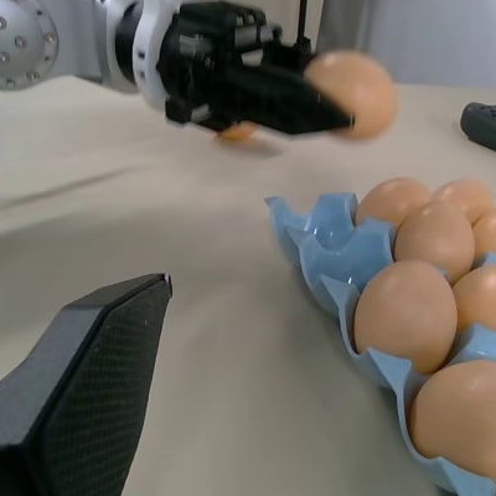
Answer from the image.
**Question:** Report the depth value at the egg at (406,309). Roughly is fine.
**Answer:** It's roughly 20 centimetres from the lens.

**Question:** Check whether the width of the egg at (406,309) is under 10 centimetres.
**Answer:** yep

